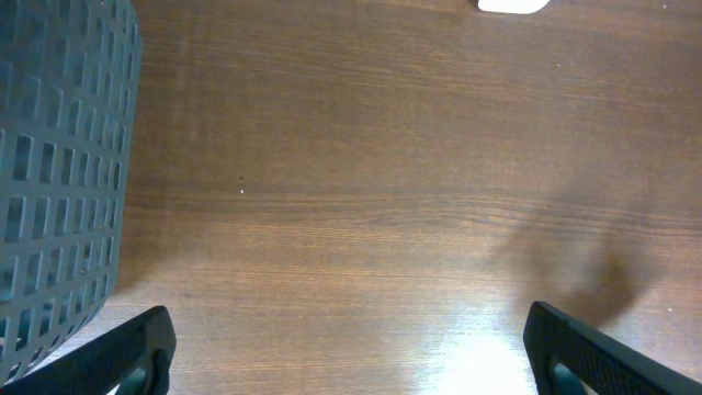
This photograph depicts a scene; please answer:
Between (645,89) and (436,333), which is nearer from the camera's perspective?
(436,333)

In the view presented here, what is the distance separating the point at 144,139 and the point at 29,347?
23.5 centimetres

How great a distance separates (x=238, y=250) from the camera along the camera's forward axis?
1.350 ft

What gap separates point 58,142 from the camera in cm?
24.8

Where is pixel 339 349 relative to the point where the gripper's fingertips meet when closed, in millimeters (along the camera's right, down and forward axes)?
(-15, 146, 327)

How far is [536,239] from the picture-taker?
463 mm

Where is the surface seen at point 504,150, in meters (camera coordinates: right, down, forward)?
(0.196, -0.062, 0.462)

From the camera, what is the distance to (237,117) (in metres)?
0.417

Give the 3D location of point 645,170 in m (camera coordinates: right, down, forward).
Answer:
(0.407, -0.039, 0.491)

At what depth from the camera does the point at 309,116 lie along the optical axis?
0.429m

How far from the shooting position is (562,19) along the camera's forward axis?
1.581 ft

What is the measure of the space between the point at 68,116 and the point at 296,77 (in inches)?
9.36

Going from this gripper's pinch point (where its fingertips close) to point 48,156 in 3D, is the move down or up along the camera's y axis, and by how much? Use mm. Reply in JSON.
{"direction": "up", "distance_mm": 62}

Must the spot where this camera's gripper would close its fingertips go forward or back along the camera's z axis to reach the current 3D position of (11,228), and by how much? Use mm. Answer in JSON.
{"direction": "forward", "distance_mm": 114}

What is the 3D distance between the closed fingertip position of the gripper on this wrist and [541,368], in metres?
0.049

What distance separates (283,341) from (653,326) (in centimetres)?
49.5

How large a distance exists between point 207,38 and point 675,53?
63.8 cm

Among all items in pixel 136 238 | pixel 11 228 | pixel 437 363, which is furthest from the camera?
pixel 437 363

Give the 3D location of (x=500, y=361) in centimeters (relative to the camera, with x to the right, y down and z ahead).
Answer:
(18.7, 20.7, 44.9)

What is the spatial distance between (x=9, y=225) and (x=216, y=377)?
0.275 metres

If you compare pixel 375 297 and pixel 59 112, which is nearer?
pixel 59 112

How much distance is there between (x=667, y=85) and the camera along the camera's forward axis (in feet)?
1.643

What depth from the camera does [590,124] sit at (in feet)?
1.581

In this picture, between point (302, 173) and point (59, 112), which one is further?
point (302, 173)

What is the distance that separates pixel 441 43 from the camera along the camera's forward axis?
1.497 ft

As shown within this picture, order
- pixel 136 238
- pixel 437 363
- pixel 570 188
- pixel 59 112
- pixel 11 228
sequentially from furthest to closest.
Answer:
pixel 570 188
pixel 437 363
pixel 136 238
pixel 59 112
pixel 11 228

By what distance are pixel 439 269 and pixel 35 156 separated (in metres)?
0.396
